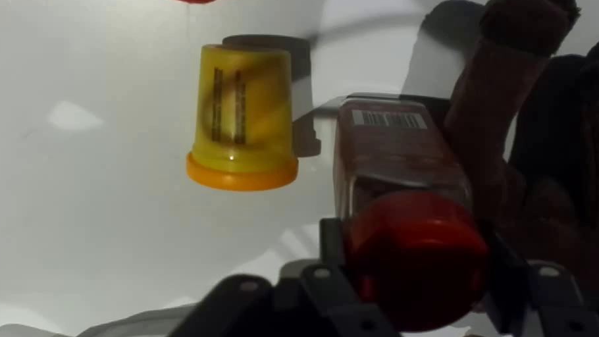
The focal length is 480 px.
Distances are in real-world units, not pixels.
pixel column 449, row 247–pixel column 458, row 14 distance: 121 millimetres
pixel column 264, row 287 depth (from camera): 117 millimetres
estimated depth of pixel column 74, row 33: 225 millimetres
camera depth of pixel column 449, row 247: 140 millimetres
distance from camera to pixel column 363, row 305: 103 millimetres
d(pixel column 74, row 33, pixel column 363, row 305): 191 millimetres
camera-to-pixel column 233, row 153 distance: 198 millimetres
